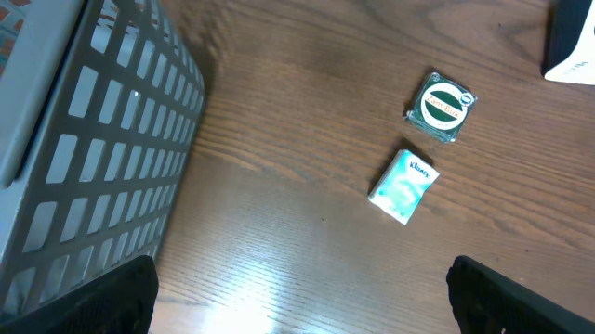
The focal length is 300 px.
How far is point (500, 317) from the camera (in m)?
0.07
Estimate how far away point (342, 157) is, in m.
0.38
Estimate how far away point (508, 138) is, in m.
0.38
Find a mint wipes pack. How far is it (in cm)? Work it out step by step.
Location: (410, 176)
Edge pixels: (386, 211), (421, 160)
Apparent size = sqrt((421 - 386)^2 + (211 - 160)^2) = 62 px
Actual size ≈ 7.2 cm
Distance = focal length * actual size / apparent size = 300 * 7.2 / 62 = 34.8 cm
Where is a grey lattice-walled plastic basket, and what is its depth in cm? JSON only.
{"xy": [96, 135], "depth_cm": 17.7}
